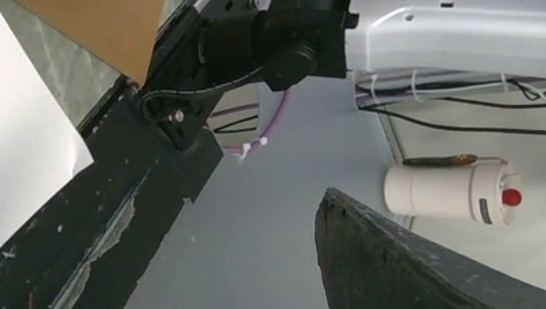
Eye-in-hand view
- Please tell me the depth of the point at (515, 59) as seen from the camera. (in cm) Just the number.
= 42.3
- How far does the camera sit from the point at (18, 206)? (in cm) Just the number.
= 35.9
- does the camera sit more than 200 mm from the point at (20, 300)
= yes
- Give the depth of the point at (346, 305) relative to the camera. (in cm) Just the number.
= 12.9
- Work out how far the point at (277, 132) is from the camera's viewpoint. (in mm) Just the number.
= 651
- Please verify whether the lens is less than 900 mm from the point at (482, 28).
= yes
